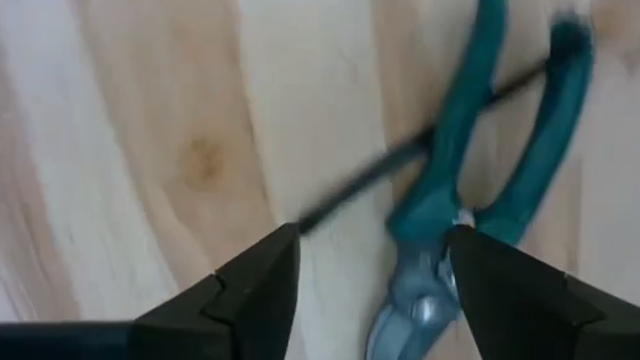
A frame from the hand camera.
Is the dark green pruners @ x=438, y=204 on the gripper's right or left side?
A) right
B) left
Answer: A
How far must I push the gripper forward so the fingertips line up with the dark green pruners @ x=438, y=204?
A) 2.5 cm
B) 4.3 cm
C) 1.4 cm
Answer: B
